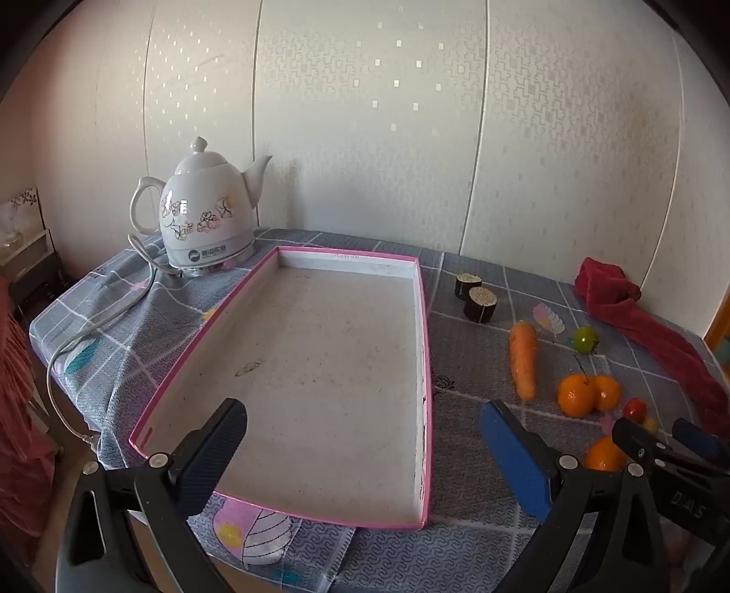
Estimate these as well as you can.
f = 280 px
how much deeper in the frame is the surface at (x=442, y=225) than the surface at (x=280, y=441)
A. 42cm
B. 25cm
B

How far from the camera would you say the surface at (x=443, y=506) is?
A. 14cm
B. 27cm
A

How far is the surface at (x=280, y=441) from the surface at (x=443, y=506)?
A. 11cm
B. 5cm
A

Who's closer to the camera, the surface at (x=550, y=256) or the surface at (x=474, y=351)?
A. the surface at (x=550, y=256)
B. the surface at (x=474, y=351)
B

Would you say the surface at (x=283, y=97) is behind the surface at (x=574, y=437), depth-wise, from the camera's view?
A. No
B. Yes
B

What distance separates the surface at (x=283, y=97) from the surface at (x=574, y=437)?
A. 115cm
B. 32cm
C. 17cm
D. 60cm
D

how far between the surface at (x=442, y=225) and the surface at (x=474, y=351)
A. 25cm
B. 49cm
A

